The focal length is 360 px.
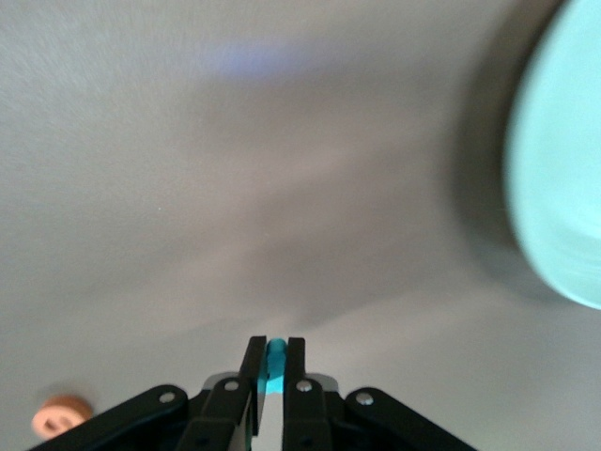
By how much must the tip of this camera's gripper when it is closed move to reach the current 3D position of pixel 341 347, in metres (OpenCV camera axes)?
(0.034, 0.012, 0.051)

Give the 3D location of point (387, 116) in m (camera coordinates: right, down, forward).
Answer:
(0.038, -0.050, 0.164)

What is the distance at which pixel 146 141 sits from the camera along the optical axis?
15.7 cm

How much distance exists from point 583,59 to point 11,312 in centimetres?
29.5

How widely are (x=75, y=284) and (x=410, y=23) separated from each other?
0.197 m

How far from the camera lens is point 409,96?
0.530 ft

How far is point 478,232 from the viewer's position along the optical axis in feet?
0.635

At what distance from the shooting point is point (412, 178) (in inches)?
6.98

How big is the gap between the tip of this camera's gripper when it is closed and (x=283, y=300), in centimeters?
3.9

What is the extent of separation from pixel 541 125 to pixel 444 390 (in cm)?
17.3

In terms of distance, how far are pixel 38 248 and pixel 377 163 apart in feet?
0.540

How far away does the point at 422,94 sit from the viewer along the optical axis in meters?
0.162

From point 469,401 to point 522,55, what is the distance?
0.216 meters

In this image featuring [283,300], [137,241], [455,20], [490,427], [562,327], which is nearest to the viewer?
[455,20]

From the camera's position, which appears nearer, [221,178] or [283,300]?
[221,178]

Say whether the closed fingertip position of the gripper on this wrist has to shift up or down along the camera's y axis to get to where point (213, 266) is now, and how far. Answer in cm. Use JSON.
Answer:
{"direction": "up", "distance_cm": 4.0}

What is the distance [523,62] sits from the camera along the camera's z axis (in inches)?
6.31

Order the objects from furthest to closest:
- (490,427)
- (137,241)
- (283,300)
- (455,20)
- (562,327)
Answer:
1. (490,427)
2. (562,327)
3. (283,300)
4. (137,241)
5. (455,20)

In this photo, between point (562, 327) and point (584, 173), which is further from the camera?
point (562, 327)

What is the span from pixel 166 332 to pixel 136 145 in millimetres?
101

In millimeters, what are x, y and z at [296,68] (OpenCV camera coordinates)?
(-3, -67, 152)

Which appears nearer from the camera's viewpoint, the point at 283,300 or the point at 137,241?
the point at 137,241

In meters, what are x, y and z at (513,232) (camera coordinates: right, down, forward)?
(0.114, 0.003, 0.196)

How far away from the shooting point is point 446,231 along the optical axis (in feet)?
0.627

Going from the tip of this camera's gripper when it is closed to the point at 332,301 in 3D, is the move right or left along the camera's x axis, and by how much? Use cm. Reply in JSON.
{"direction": "right", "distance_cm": 2.7}

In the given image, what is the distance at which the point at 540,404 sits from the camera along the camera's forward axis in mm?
258

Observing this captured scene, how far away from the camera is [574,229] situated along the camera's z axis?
0.636 feet
